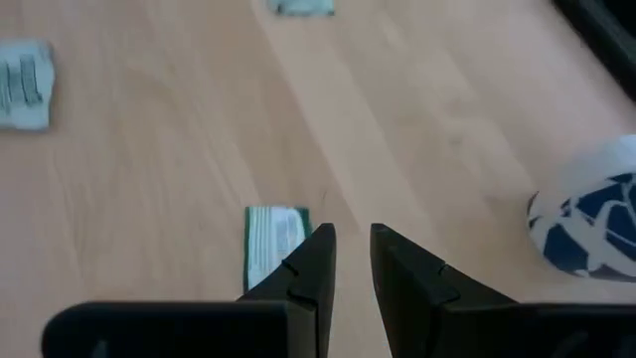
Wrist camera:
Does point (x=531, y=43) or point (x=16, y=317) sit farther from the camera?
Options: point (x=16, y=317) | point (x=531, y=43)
point (x=531, y=43)
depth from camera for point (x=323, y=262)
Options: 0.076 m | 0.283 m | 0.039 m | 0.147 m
0.076 m
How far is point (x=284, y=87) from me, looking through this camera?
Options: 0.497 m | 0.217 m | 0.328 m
0.217 m
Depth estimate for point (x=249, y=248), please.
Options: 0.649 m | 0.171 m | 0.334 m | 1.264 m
0.171 m
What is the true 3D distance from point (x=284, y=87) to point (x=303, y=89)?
0.013 m
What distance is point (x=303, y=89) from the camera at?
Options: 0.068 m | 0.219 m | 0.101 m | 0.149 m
0.219 m
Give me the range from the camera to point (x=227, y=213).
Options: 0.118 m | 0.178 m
0.178 m
